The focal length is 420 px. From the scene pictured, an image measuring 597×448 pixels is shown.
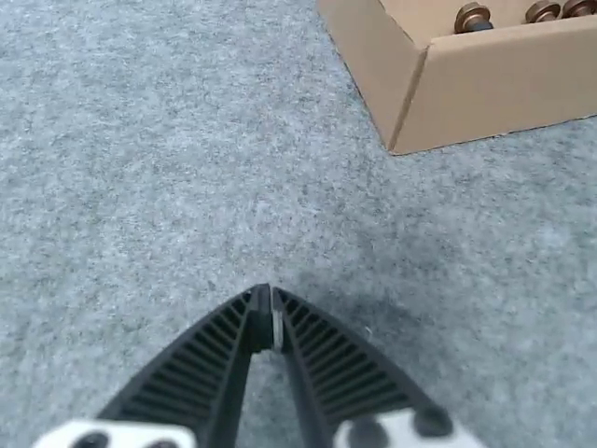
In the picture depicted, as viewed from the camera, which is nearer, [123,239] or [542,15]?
[123,239]

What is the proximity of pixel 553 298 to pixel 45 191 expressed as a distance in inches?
9.38

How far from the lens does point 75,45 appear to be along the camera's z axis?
0.249 m

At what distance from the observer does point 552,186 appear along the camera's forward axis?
0.711 ft

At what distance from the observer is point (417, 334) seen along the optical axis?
0.579 ft

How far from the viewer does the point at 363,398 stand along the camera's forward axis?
8.5 cm

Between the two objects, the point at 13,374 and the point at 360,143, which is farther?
the point at 360,143

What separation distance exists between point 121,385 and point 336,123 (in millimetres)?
162

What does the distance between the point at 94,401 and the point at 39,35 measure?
0.219 meters

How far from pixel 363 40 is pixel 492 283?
134 millimetres

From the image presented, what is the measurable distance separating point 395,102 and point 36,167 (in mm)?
176

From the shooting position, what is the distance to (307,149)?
0.725ft

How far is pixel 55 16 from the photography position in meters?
0.262

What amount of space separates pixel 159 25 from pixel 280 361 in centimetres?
21.5

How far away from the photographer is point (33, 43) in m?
0.250

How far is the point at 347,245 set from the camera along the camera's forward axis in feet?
0.638

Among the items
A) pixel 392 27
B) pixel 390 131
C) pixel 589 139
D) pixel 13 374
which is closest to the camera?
pixel 13 374

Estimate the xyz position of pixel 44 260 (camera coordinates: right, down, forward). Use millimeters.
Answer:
(-110, 16, 184)

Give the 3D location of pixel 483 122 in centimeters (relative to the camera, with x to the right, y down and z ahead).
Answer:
(9.6, -5.2, 21.8)

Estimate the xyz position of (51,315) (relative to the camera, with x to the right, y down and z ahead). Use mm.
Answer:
(-101, 37, 173)

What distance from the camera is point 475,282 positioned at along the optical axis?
0.620 ft

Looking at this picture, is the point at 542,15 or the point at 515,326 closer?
the point at 515,326

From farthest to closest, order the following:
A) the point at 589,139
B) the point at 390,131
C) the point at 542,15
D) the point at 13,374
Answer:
1. the point at 542,15
2. the point at 589,139
3. the point at 390,131
4. the point at 13,374
